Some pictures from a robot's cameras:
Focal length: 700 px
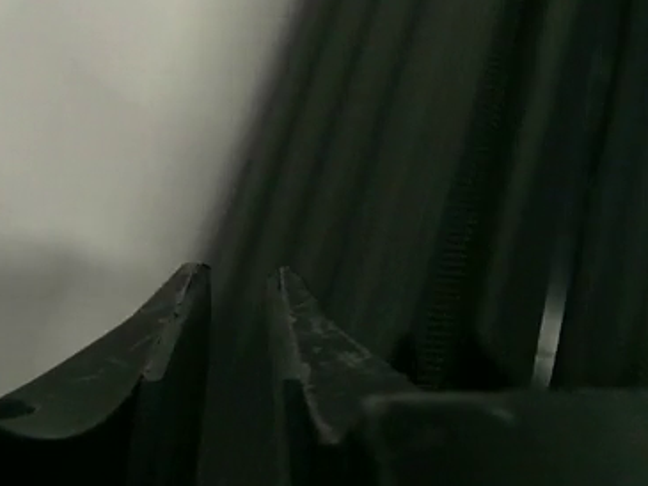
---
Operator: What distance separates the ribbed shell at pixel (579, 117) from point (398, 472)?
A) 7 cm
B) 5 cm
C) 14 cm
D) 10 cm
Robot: C)
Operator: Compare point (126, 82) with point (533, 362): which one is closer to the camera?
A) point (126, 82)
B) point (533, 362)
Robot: B)
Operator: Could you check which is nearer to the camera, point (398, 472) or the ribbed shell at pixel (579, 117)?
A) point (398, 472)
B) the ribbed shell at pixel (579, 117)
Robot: A)
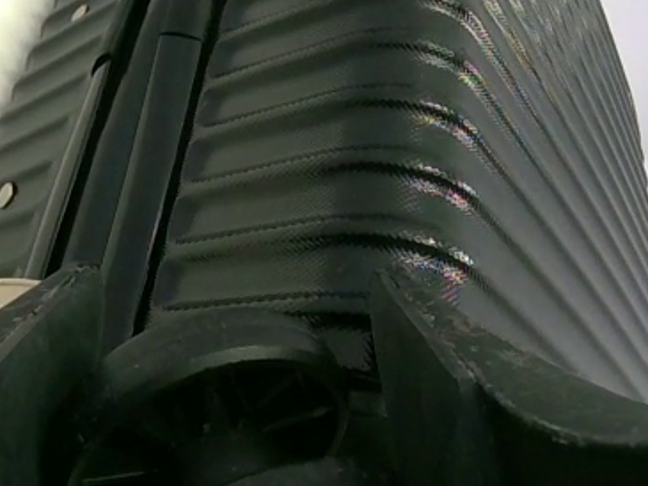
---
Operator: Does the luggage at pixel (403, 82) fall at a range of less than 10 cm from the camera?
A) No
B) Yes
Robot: A)
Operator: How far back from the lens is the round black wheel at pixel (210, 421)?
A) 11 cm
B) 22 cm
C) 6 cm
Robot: A)
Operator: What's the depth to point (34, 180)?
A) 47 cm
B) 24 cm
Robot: B)
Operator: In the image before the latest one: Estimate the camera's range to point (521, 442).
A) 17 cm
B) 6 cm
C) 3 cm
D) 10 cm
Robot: C)
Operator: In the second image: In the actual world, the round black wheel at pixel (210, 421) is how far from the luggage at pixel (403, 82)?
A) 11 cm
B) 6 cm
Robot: A)
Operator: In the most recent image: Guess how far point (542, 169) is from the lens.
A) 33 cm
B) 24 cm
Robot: B)
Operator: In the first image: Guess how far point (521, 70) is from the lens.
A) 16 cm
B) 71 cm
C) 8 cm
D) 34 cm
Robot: A)
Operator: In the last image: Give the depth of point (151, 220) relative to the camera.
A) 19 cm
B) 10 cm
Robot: A)
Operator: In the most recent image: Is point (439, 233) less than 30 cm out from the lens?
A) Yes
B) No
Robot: A)
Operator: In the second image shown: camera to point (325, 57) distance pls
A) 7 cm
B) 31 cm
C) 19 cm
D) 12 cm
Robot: C)
